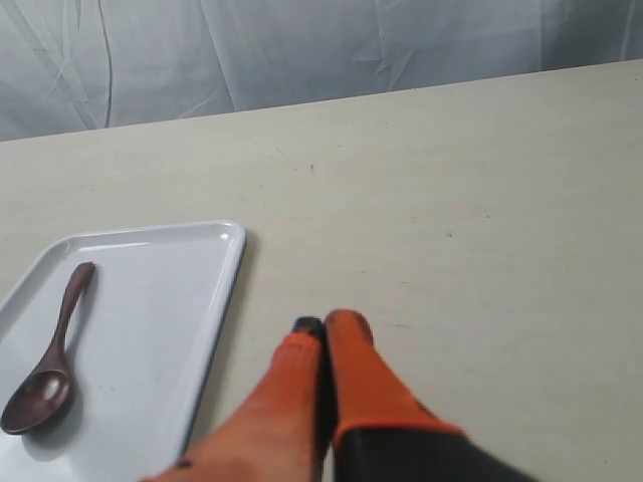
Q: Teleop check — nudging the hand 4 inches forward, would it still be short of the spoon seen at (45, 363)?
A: yep
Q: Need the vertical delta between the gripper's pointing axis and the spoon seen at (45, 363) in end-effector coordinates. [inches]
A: 5.4 down
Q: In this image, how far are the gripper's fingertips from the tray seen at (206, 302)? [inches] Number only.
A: 10.6
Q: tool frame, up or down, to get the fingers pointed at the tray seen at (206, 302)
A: down
